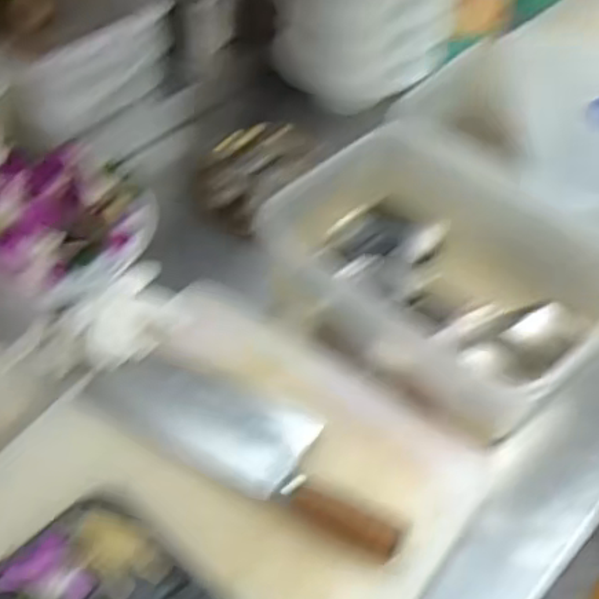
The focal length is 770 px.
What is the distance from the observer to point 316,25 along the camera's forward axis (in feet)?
3.024

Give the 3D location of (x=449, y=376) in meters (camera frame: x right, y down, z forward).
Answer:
(0.132, 0.071, 0.688)

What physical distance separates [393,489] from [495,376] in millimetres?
150

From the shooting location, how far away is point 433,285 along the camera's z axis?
774mm

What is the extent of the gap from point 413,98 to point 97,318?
0.406m

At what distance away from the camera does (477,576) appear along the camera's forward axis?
592 mm

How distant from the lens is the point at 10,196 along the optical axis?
698 mm

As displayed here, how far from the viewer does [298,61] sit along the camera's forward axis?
94.9 centimetres

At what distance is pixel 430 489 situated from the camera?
63.0cm

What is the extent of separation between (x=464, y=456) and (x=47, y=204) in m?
0.442

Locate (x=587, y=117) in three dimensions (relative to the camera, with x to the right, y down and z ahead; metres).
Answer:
(0.294, -0.182, 0.841)

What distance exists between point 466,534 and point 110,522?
11.11 inches

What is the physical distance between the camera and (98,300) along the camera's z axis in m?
0.704

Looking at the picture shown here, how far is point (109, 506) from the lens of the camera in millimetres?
577

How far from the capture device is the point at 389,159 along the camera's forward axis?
0.847 m

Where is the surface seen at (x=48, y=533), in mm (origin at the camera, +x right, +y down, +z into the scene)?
(-189, 177, 553)
